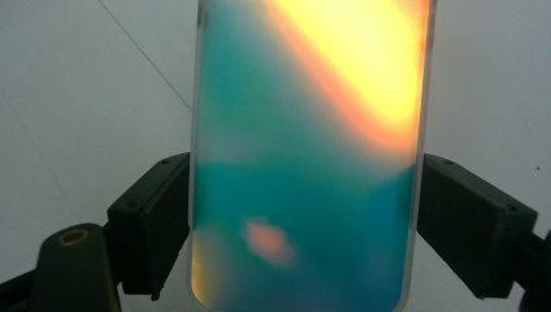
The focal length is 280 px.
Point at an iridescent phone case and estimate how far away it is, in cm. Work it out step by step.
Position in the image: (307, 154)
Opposite edges: (192, 148), (420, 160)
Size in pixels = sqrt((420 - 192)^2 + (160 - 148)^2) = 228 px
Physical size: about 6.4 cm
Distance = focal length * physical size / size in pixels = 280 * 6.4 / 228 = 7.9 cm
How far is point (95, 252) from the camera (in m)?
0.06
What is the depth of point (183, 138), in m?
0.18
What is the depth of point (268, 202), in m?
0.08
